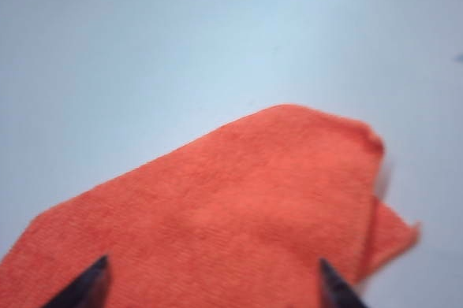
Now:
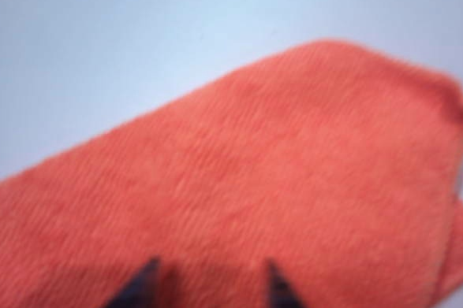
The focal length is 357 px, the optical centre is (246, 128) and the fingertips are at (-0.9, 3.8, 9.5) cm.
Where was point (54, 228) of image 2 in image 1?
[102, 225]
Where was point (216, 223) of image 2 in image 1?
[212, 217]
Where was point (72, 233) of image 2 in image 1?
[115, 228]
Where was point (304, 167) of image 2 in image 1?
[273, 182]
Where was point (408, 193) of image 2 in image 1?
[342, 195]
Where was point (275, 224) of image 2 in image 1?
[252, 217]
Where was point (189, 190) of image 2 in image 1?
[194, 199]
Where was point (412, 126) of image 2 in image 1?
[343, 155]
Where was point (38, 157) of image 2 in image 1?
[91, 184]
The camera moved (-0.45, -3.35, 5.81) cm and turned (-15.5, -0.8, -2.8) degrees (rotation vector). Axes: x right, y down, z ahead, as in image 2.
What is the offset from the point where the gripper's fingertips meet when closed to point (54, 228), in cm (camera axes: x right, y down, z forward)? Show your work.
In image 1: (102, 225)
Lens distortion: small
Corrected for the turn = (102, 225) rotated by (15.5, 0.8, 2.8) degrees = (110, 119)
Disparity in y = 119 − 228 = -109 px
Pixels from centre = 119 − 128 = -9 px
Depth = (focal length × move down − pixels from centre × move ahead) ÷ disparity = (357 × (-3.35) − (-9) × 5.81) ÷ (-109) = (-1195.95 − (-52.29)) ÷ (-109) = -1143.66 ÷ (-109) = 10.5 cm
Right of the camera = (x − centre x) × depth ÷ focal length = (54 − 246) × 10.5 ÷ 357 = -5.6 cm
Down from the camera = (y − centre y) × depth ÷ focal length = (228 − 128) × 10.5 ÷ 357 = 2.9 cm
Offset = (right, down, depth) − fingertips = (-5.6, 2.9, 10.5) − (-0.9, 3.8, 9.5) = (-4.7, -0.9, 1.0) cm
Between the fingers? maybe
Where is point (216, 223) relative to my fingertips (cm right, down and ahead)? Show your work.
In image 1: (212, 217)
Lens distortion: small
Corrected for the turn = (212, 217) rotated by (15.5, 0.8, 2.8) degrees = (216, 117)
Disparity in y = 117 − 223 = -106 px
Pixels from centre = 117 − 128 = -11 px
Depth = (focal length × move down − pixels from centre × move ahead) ÷ disparity = (357 × (-3.35) − (-11) × 5.81) ÷ (-106) = (-1195.95 − (-63.91)) ÷ (-106) = -1132.04 ÷ (-106) = 10.7 cm
Right of the camera = (x − centre x) × depth ÷ focal length = (216 − 246) × 10.7 ÷ 357 = -0.9 cm
Down from the camera = (y − centre y) × depth ÷ focal length = (223 − 128) × 10.7 ÷ 357 = 2.8 cm
Offset = (right, down, depth) − fingertips = (-0.9, 2.8, 10.7) − (-0.9, 3.8, 9.5) = (0.0, -1.0, 1.2) cm
Between the fingers? no
